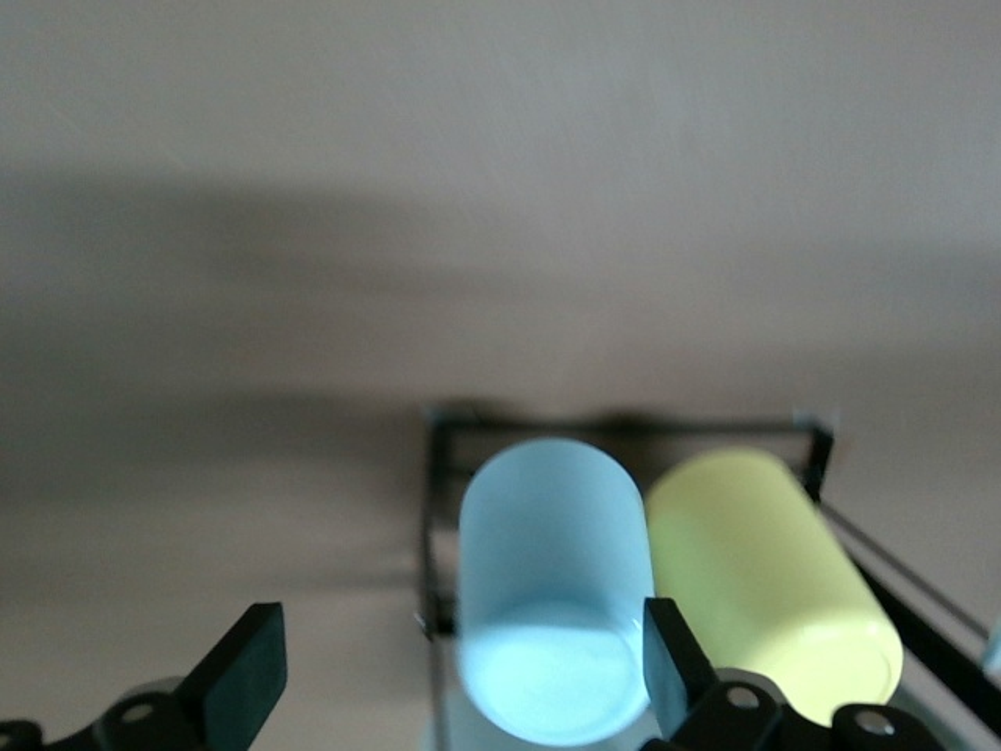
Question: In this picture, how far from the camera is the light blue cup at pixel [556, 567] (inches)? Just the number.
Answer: 6.9

